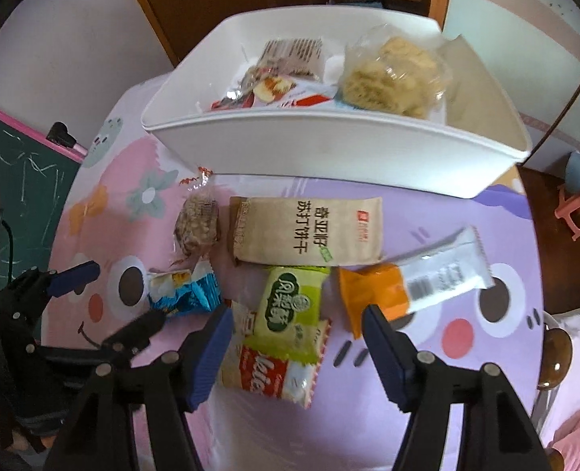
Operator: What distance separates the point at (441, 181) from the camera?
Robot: Approx. 168 millimetres
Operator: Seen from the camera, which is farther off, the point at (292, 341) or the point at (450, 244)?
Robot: The point at (450, 244)
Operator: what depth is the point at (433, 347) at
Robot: Approx. 149 millimetres
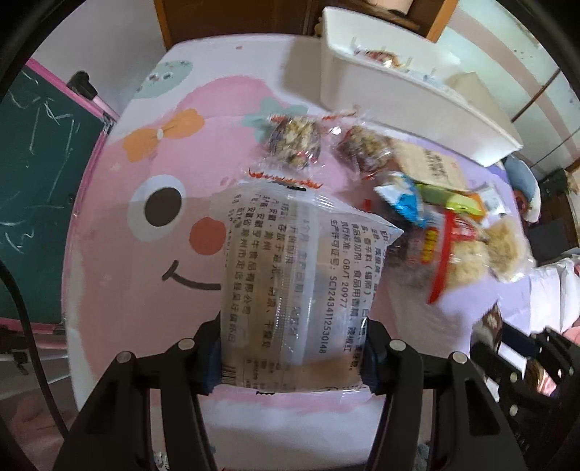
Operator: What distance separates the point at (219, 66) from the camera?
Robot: Approx. 248 millimetres
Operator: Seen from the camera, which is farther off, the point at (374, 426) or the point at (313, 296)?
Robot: The point at (374, 426)
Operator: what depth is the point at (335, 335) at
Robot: Approx. 80 millimetres
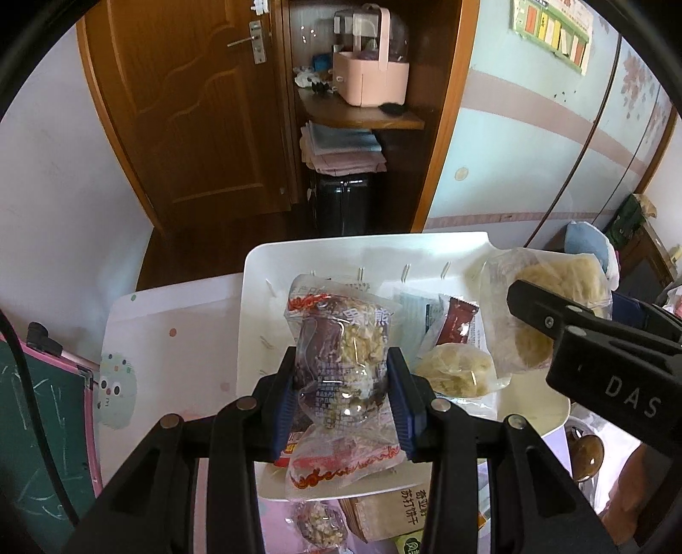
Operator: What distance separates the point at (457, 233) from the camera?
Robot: Approx. 280 millimetres
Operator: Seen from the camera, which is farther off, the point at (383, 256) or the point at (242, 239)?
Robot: The point at (242, 239)
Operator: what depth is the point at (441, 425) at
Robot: Approx. 69 millimetres
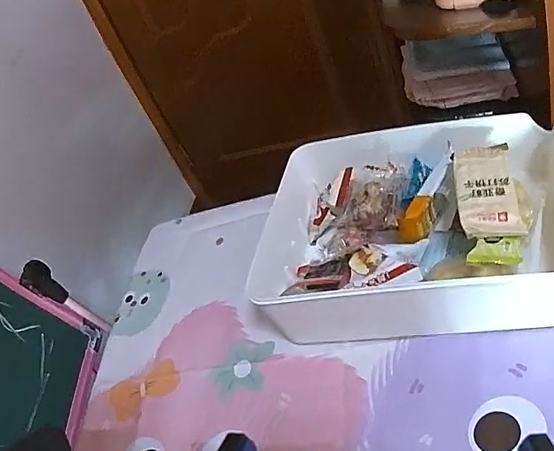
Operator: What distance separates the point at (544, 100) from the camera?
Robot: Approx. 865 millimetres
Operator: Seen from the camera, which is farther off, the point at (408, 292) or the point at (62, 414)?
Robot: The point at (62, 414)
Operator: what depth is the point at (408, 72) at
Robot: Approx. 1224 millimetres
